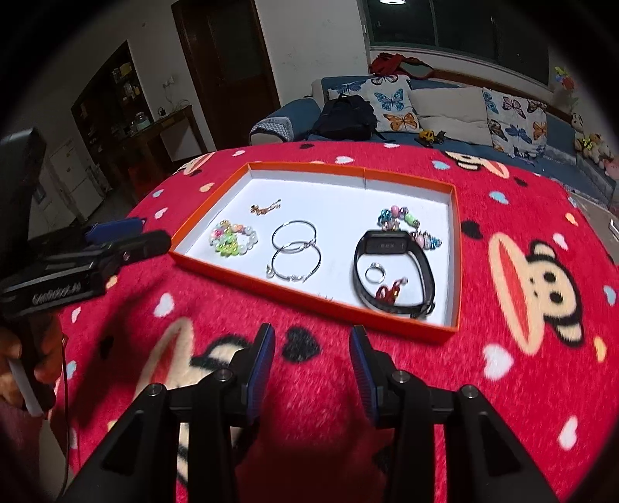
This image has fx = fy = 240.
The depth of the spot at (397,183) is 0.260m.
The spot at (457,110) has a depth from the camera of 1.108m.
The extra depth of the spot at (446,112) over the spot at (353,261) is 0.931m.
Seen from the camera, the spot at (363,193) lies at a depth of 0.283m.
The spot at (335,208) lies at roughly 0.272m from the camera.
